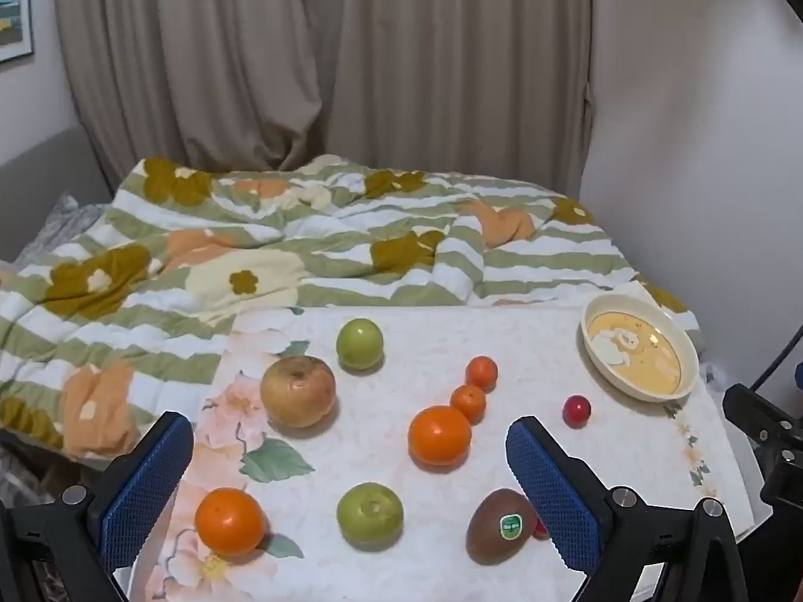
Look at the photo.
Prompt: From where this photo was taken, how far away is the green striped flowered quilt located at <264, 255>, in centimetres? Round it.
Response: 86 cm

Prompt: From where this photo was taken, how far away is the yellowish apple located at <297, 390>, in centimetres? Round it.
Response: 32 cm

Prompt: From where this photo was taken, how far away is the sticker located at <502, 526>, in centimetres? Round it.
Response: 23 cm

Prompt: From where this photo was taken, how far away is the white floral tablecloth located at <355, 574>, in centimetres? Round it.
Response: 24 cm

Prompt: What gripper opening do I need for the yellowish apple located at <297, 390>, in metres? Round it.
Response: 0.07 m

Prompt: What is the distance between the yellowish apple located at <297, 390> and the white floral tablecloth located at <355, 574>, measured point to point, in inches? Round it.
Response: 7 in

